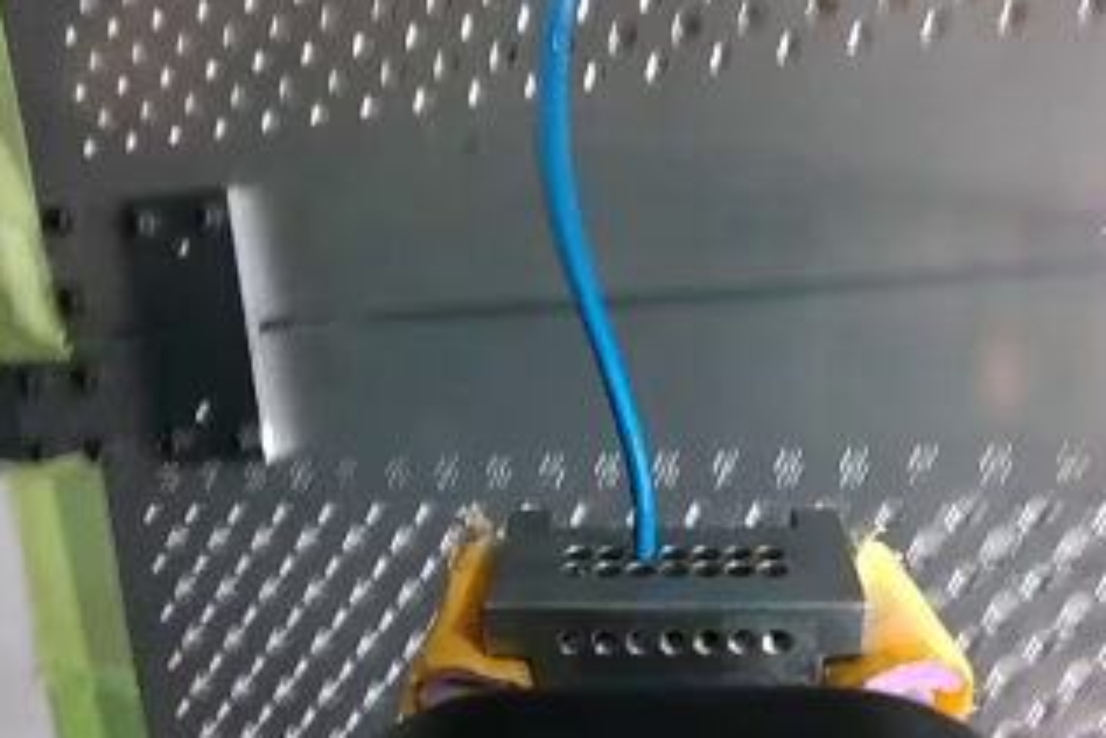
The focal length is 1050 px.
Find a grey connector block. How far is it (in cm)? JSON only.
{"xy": [673, 582], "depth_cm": 11.3}
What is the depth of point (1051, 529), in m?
0.300
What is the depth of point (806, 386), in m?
0.315
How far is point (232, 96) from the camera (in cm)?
36.2
